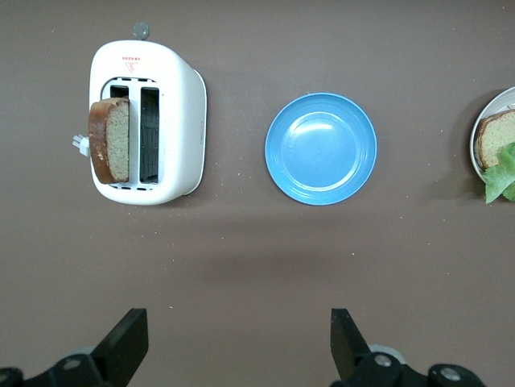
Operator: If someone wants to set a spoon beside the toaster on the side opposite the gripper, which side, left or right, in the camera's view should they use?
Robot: left
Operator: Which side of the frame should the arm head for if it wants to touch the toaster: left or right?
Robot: left
